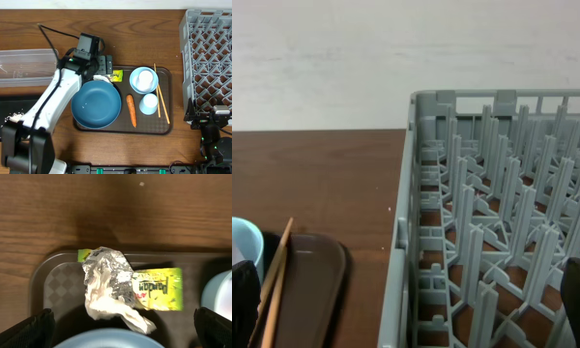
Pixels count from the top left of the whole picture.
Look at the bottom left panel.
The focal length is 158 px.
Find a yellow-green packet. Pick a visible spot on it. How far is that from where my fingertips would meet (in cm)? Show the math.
Where the fingertips would meet: pixel (121, 317), depth ≈ 9.5 cm
Yellow-green packet: pixel (158, 289), depth ≈ 21.3 cm
Ahead = object depth - fingertip depth = 21.3 - 9.5 = 11.8 cm
Right of the fingertips ≈ 4.8 cm
Down from the fingertips ≈ 0.4 cm
Distance = √(ahead² + right² + down²) = √(11.8² + 4.8² + 0.4²) = 12.7 cm
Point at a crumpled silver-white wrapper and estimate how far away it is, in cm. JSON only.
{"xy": [107, 282], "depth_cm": 18.0}
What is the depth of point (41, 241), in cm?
21.2
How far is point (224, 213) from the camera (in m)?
0.258
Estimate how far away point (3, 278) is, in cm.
20.2
